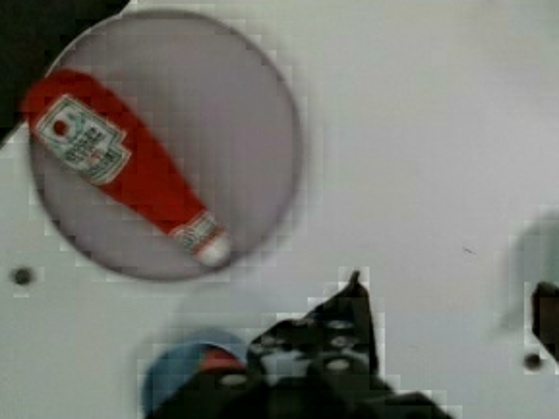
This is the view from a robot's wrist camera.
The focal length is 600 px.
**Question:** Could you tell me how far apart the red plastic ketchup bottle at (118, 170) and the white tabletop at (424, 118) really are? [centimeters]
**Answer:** Roughly 27.2 cm.

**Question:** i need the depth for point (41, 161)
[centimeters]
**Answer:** Roughly 55.9 cm.

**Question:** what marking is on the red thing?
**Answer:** It has a pale label with a dark border and a small red shape on it.

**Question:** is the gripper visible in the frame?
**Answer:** Yes, black gripper parts show at the bottom edge.

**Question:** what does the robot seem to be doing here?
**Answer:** Probably tabletop pick and place

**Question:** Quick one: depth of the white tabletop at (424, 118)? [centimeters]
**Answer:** Roughly 53.7 cm.

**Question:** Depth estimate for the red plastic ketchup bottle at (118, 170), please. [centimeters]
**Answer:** Roughly 51.0 cm.

